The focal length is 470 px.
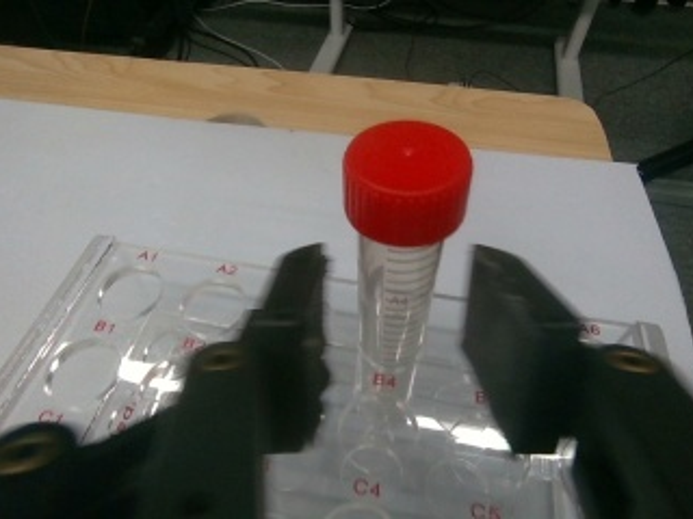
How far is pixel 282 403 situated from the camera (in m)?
0.077

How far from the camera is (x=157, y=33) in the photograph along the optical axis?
148.6cm

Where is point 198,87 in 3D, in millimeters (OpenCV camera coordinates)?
(-110, -128, 350)

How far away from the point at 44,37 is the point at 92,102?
1.316 meters

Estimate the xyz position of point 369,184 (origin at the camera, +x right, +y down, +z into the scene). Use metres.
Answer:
(0.003, -0.011, 0.070)

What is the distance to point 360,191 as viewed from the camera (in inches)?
2.83

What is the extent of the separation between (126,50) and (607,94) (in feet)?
4.806

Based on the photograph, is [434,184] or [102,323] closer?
[434,184]

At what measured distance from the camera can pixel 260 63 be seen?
1509 millimetres

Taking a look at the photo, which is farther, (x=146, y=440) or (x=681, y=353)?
(x=681, y=353)

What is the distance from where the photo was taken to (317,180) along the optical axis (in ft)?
0.846

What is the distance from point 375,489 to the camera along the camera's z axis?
15.2 centimetres

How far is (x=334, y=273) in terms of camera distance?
0.713ft

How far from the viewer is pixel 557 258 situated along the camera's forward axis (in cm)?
22.2

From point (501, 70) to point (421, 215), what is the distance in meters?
1.587

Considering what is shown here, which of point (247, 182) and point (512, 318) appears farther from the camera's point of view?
point (247, 182)

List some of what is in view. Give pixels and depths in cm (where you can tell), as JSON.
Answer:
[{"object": "clear plastic rack", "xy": [107, 314]}, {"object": "red-capped tube", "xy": [403, 249], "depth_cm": 7.6}]

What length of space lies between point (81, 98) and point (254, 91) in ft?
0.414
